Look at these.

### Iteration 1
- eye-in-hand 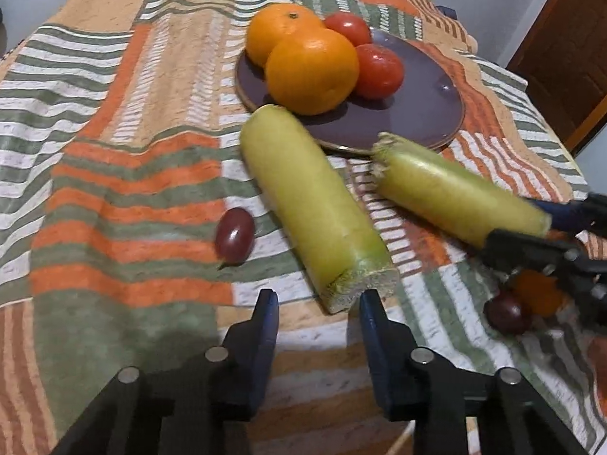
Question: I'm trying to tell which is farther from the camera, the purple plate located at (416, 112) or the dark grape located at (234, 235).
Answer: The purple plate.

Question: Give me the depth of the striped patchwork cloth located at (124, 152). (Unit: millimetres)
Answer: 162 millimetres.


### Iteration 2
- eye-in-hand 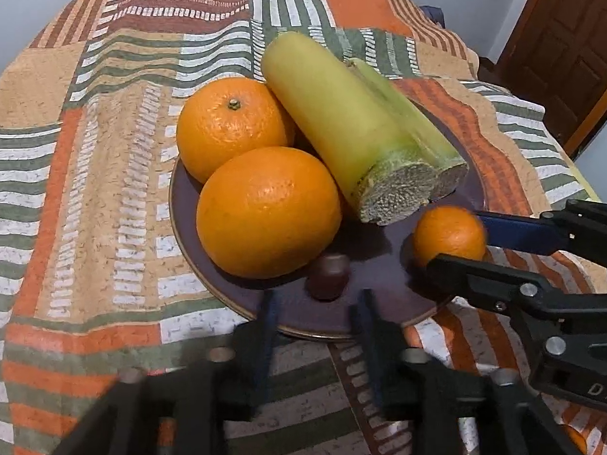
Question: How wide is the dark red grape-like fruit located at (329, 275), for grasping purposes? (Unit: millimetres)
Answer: 18 millimetres.

